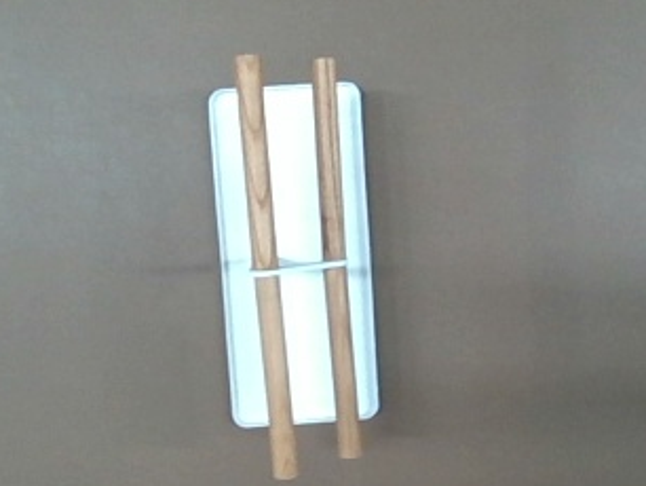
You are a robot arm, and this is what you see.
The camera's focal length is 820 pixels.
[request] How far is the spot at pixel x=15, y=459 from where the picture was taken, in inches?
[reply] 23.3 inches.
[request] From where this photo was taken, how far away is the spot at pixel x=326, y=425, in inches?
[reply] 23.4 inches.
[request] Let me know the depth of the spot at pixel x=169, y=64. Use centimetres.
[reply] 58.4 centimetres.
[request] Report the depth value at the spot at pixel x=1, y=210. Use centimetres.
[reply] 58.5 centimetres.
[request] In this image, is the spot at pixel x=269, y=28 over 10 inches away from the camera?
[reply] Yep.
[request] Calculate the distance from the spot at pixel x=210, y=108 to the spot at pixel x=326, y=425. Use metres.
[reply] 0.242 metres.
